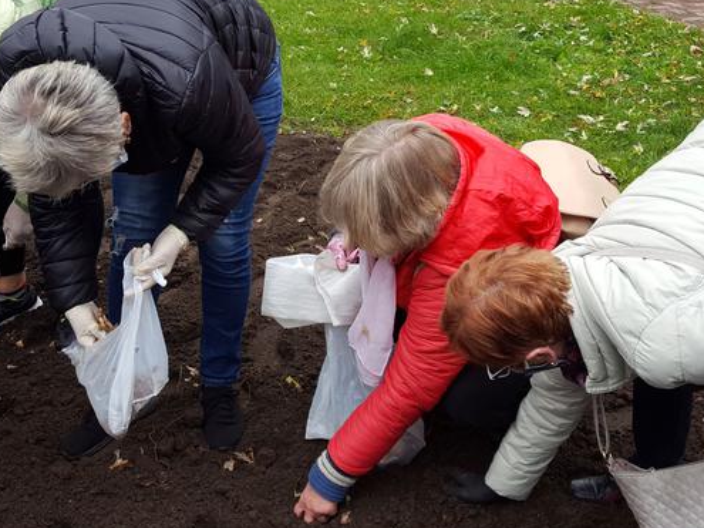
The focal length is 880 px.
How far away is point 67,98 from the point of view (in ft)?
5.81

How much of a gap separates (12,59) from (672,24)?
18.5 feet

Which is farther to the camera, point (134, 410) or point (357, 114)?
point (357, 114)

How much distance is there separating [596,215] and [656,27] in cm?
451

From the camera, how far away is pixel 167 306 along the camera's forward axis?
11.1 feet

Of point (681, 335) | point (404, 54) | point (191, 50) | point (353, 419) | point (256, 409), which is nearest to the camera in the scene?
point (681, 335)

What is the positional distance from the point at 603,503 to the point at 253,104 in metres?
1.47

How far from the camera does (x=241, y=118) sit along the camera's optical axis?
6.79 ft

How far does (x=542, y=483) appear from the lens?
8.31 ft

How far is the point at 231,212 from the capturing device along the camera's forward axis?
236cm

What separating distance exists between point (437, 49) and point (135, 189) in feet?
13.0

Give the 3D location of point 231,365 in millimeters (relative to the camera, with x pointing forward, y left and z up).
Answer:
(2709, 369, -308)

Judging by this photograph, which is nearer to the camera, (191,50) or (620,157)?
(191,50)

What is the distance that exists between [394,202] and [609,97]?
11.8 ft

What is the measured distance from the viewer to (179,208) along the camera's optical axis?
220 centimetres

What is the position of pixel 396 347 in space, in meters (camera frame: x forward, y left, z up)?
(2.32, -0.12, -0.22)

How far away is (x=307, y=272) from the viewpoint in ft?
8.33

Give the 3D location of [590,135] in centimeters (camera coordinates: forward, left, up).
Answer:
(461, -126, 67)

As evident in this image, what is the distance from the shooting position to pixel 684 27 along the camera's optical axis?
21.1 feet

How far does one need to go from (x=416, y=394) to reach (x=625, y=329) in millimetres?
656

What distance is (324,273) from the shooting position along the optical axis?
2.50 m

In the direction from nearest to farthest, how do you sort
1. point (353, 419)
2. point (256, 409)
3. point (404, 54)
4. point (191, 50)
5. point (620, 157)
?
point (191, 50) < point (353, 419) < point (256, 409) < point (620, 157) < point (404, 54)

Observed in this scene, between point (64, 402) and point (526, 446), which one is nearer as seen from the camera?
point (526, 446)
